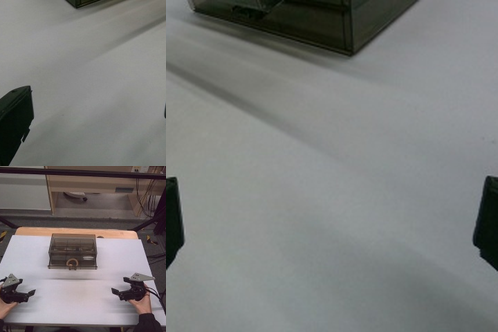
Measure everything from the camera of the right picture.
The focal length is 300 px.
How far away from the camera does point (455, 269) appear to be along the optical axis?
130 millimetres

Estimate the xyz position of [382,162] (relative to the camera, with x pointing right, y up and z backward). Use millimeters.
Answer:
(27, 2, -169)

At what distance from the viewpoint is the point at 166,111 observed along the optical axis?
223mm

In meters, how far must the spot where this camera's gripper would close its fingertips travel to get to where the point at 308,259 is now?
0.04

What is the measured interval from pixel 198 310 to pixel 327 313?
0.187 ft

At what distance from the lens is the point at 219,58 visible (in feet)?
0.87

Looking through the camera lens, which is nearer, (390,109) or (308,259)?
(308,259)

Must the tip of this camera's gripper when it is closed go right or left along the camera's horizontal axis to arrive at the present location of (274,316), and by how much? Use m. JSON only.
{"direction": "left", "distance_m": 0.021}

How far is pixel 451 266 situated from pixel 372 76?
0.459 ft

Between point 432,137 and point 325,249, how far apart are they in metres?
0.09

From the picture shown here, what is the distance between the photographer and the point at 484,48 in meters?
0.23

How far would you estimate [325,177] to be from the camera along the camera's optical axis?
0.17 metres

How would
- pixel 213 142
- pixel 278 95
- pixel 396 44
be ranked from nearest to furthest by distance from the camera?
pixel 213 142 → pixel 278 95 → pixel 396 44

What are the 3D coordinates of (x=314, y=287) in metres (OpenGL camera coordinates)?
(-0.008, -0.052, -0.129)

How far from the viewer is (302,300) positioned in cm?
12.6

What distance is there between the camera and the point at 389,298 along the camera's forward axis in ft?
0.41

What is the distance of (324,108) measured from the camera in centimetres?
20.4

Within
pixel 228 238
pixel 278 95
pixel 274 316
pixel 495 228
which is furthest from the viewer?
pixel 278 95

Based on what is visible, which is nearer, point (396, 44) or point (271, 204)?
point (271, 204)

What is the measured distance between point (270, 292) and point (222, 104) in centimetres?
14.8

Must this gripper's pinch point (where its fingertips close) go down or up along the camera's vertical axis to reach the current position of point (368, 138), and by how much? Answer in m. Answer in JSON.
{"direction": "up", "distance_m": 0.022}

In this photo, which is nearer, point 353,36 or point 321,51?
point 353,36

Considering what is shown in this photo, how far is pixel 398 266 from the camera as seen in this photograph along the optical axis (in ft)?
0.43

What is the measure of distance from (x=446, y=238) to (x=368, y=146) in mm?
66

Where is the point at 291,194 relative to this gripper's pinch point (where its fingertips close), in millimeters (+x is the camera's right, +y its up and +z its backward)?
(-19, -9, -49)

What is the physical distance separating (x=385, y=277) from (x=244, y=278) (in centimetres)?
6.3

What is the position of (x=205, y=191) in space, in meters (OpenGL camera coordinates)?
(-0.074, -0.015, -0.168)
